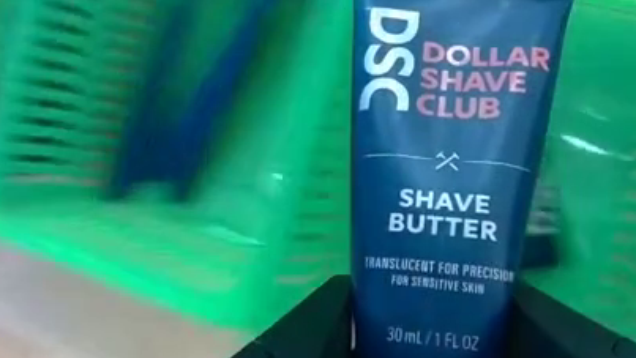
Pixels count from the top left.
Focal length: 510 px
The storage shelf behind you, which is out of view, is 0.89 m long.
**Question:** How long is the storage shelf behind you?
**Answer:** 0.89 m

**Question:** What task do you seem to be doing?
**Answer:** Moving a tube at a green basket

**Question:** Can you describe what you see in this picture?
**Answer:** A dark blue tube with printed labelling is held up close by dark gripper fingers, with a blurry bright green slotted basket or bin behind it.

**Question:** How far is the dark blue shave butter tube seen at 442,204 located from the point at 483,286, in centimetres?
**Answer:** About 1.4 cm

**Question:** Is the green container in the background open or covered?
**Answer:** The green container is open.

